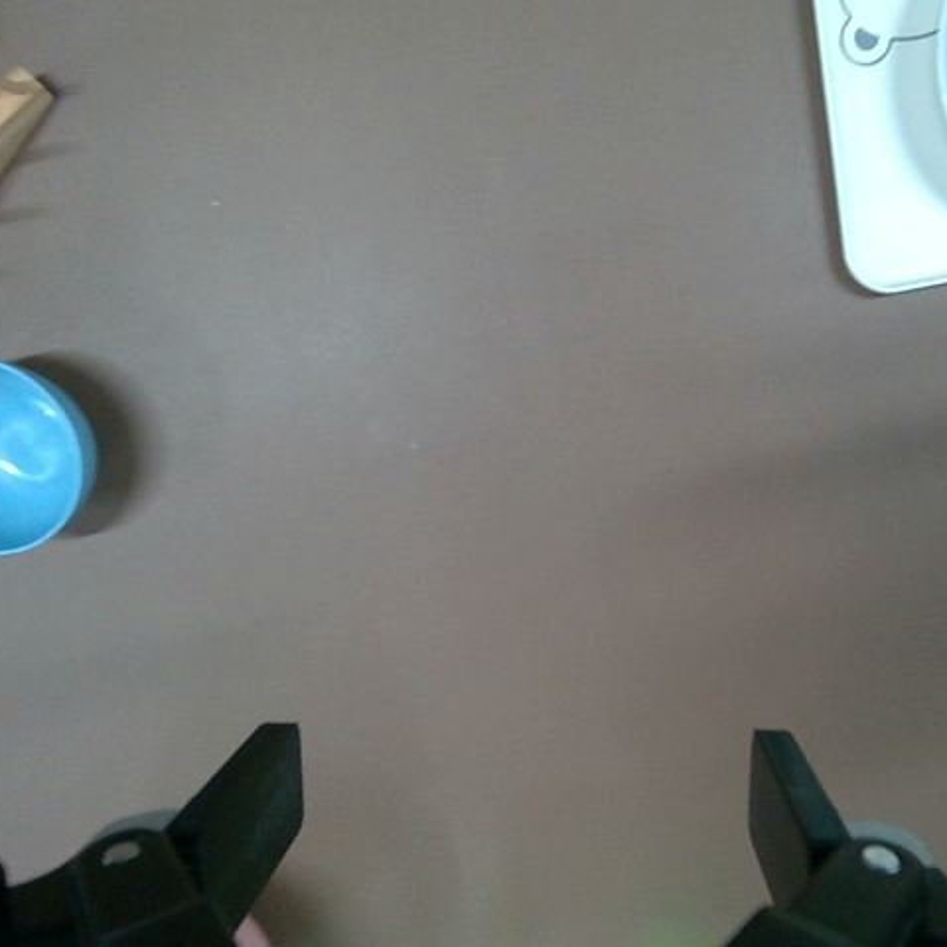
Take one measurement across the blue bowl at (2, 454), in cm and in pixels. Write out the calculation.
Real size ≈ 12.8 cm
Opposite edges: (17, 367), (17, 551)
Size in pixels = 551 - 367 = 184 px
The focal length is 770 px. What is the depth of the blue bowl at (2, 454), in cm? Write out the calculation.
Depth = focal length · real size / size in pixels = 770 · 12.8 / 184 = 53.6 cm
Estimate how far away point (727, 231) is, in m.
0.541
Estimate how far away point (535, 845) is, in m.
0.626
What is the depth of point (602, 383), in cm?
55.9
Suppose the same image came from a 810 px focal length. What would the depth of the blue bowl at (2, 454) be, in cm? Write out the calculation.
Depth = focal length · real size / size in pixels = 810 · 12.8 / 184 = 56.3 cm
